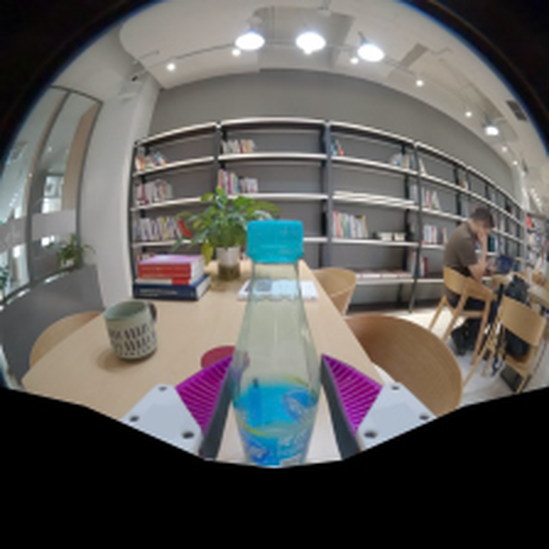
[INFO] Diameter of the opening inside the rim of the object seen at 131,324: 3 in
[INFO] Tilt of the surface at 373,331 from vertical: 14°
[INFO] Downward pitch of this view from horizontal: 14°
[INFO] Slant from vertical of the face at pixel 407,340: 16°
